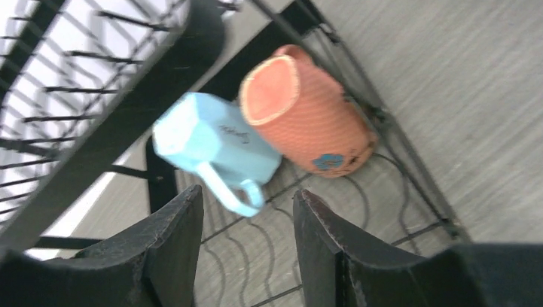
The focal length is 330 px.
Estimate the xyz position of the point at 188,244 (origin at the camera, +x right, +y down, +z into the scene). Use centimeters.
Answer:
(-2.9, 3.2, 11.2)

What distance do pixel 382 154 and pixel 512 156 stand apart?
0.094m

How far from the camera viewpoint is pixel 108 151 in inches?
4.83

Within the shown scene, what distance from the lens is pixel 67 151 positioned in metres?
0.120

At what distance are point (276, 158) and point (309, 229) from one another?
0.748 feet

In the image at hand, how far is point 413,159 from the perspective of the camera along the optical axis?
0.281m

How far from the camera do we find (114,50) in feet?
1.602

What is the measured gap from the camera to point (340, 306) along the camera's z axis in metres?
0.071

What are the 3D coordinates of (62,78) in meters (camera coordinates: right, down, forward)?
(-0.318, -0.114, 0.476)

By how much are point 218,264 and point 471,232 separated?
0.242 m

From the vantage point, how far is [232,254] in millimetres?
349

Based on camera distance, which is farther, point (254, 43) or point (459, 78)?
point (254, 43)

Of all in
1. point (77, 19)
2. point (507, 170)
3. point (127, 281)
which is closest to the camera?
point (127, 281)

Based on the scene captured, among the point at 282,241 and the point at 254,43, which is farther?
the point at 254,43

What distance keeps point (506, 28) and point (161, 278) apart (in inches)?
12.41

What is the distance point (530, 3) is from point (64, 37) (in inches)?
20.76

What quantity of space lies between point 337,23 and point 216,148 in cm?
21.2

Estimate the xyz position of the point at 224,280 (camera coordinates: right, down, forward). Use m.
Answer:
(-0.050, 0.136, 0.345)

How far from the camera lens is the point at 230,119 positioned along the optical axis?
0.290 metres

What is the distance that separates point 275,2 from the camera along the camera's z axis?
45.2 cm

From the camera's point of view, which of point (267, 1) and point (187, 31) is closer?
point (187, 31)

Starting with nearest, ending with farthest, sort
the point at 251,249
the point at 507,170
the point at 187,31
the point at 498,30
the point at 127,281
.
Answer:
the point at 127,281, the point at 187,31, the point at 507,170, the point at 498,30, the point at 251,249

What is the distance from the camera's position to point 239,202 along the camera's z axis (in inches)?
11.53
